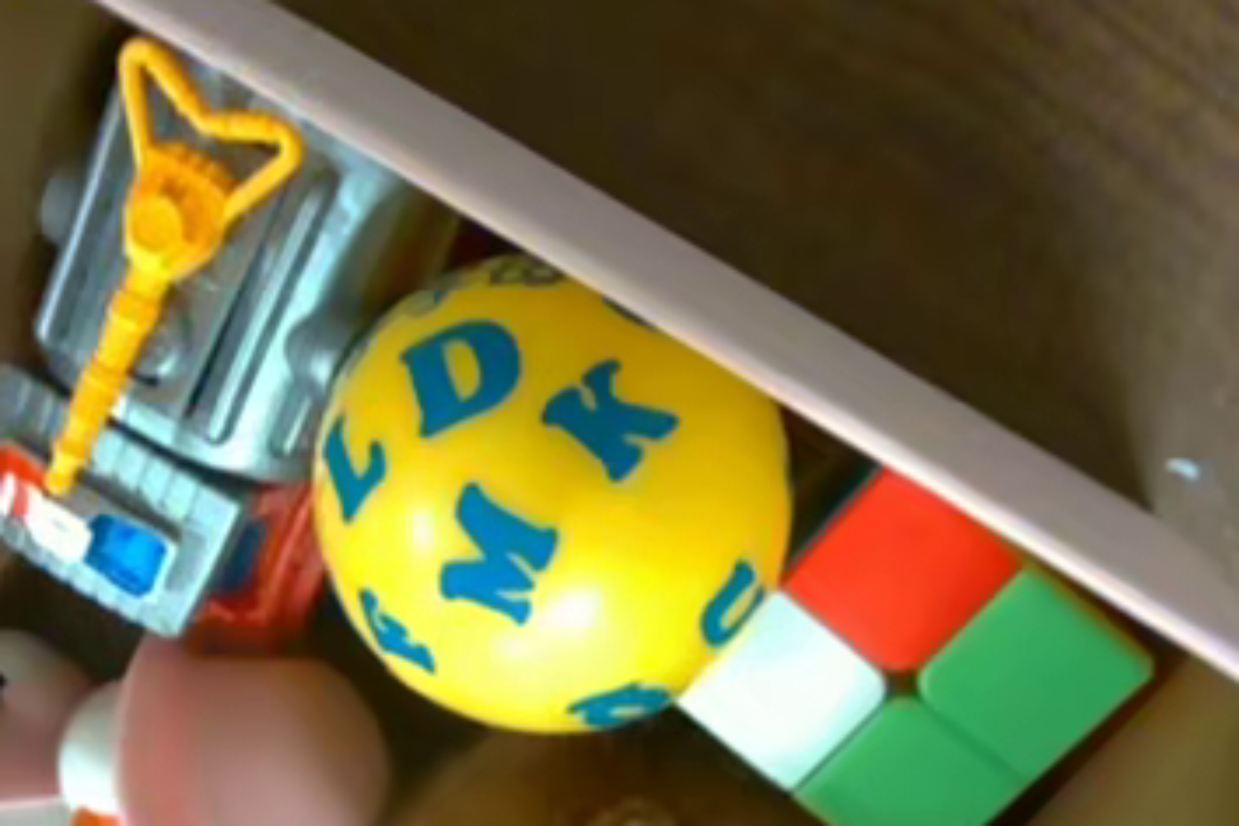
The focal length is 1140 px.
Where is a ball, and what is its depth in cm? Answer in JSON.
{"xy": [551, 460], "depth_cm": 12.7}
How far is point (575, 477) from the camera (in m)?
0.128
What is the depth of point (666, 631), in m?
0.136
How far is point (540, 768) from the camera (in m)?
0.184
